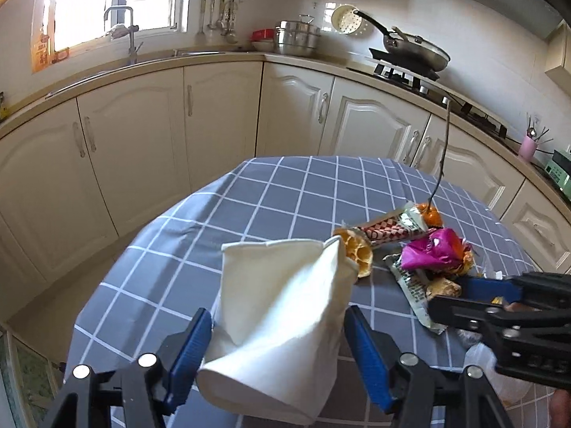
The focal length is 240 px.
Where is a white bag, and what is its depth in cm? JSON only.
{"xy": [287, 286], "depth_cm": 12.1}
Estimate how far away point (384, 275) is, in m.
0.177
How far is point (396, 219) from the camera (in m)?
0.194
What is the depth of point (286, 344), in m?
0.093
